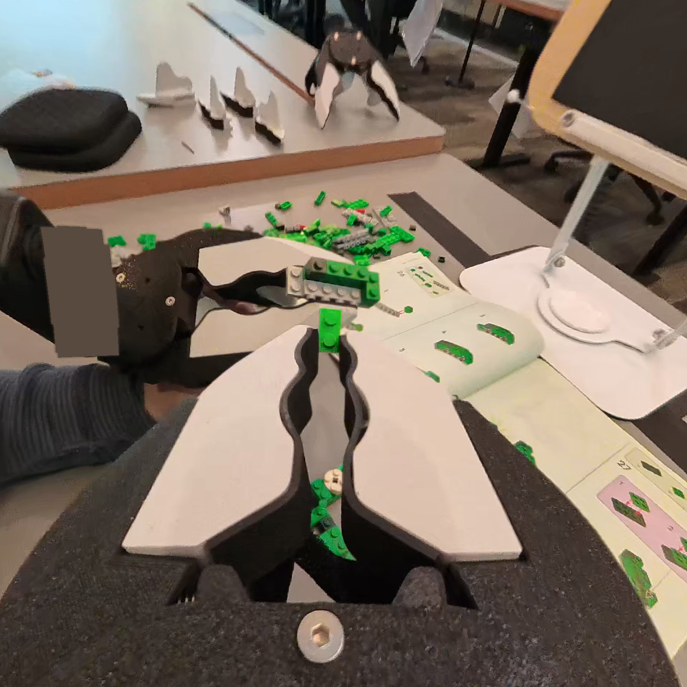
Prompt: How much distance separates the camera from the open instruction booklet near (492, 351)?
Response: about 35.8 cm

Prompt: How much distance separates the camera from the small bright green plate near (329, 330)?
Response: about 14.5 cm

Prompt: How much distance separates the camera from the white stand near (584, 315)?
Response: about 43.0 cm

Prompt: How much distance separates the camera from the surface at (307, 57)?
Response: about 94.5 cm

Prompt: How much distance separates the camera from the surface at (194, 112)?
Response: about 64.7 cm

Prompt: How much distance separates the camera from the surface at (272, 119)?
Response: about 60.1 cm

